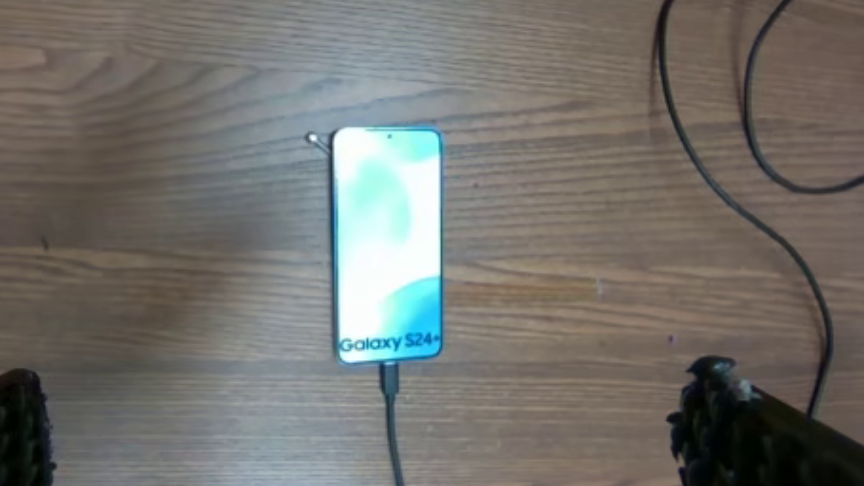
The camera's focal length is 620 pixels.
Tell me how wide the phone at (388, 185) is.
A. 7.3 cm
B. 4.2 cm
A

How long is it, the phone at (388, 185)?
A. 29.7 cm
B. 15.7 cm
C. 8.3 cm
B

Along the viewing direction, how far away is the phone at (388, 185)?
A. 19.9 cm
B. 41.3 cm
B

